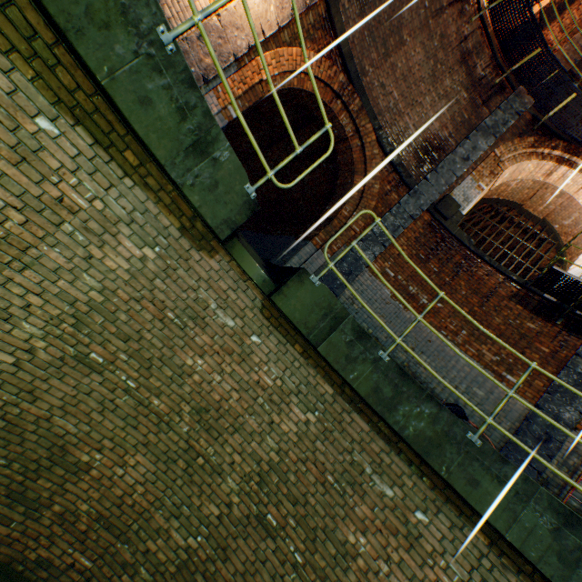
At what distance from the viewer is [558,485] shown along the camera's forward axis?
5.57 m

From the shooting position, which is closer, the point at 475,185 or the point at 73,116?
the point at 73,116

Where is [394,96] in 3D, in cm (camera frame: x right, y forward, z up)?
(279, 788, 525)

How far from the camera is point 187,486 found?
3.90m

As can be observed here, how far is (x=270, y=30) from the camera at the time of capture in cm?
569

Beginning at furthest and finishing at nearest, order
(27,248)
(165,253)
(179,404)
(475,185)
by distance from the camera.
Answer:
(475,185) > (179,404) > (165,253) > (27,248)

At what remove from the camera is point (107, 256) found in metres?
3.11

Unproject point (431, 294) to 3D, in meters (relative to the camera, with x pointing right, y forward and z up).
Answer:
(3.80, 7.86, -0.09)

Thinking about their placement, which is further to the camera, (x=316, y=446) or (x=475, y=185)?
(x=475, y=185)

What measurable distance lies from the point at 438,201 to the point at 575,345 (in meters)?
4.75

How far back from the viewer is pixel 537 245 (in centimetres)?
1184

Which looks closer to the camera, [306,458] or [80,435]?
[80,435]

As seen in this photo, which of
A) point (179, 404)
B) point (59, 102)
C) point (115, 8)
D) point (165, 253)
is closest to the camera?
point (115, 8)

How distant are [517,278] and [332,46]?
24.2 ft

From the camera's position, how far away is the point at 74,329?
10.5ft

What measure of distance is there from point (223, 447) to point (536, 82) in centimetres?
1264

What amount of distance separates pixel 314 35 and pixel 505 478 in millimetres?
8589

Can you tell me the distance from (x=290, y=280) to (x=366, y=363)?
5.12ft

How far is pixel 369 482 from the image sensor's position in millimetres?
3914

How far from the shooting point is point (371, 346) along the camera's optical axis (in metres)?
4.09

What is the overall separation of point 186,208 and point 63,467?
3454mm

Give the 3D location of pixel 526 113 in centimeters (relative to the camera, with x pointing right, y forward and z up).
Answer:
(741, 917, 560)

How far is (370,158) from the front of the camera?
7762 millimetres
